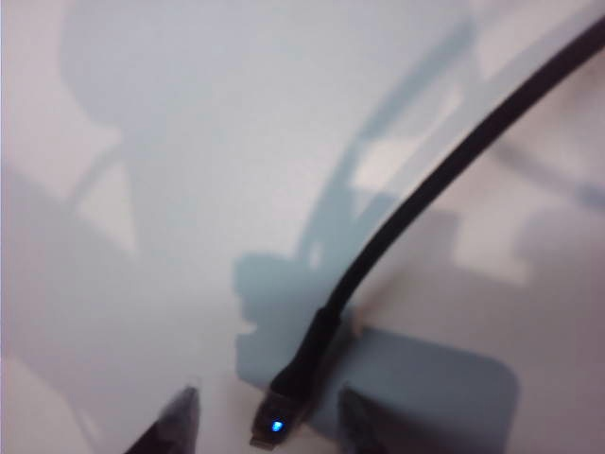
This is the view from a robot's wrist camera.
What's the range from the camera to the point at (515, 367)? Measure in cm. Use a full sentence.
The range from the camera to the point at (515, 367) is 8.4 cm.

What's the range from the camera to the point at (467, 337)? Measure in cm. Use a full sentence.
The range from the camera to the point at (467, 337) is 8.6 cm.

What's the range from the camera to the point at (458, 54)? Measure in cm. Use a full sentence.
The range from the camera to the point at (458, 54) is 7.2 cm.

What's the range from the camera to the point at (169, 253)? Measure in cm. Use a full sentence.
The range from the camera to the point at (169, 253) is 11.0 cm.

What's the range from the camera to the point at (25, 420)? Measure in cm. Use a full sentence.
The range from the camera to the point at (25, 420) is 16.2 cm.

